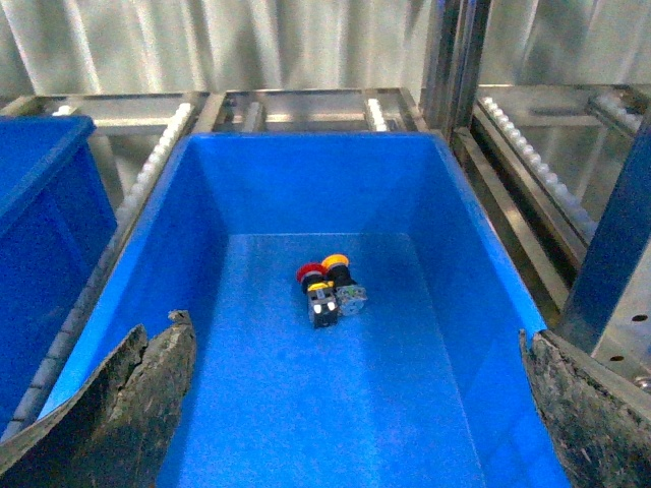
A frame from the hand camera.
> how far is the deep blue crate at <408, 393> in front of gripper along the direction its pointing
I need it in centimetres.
about 21.7 cm
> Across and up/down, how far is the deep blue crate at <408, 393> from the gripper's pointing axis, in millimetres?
right: 78 mm / down: 277 mm
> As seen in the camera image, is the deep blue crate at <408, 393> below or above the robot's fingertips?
below
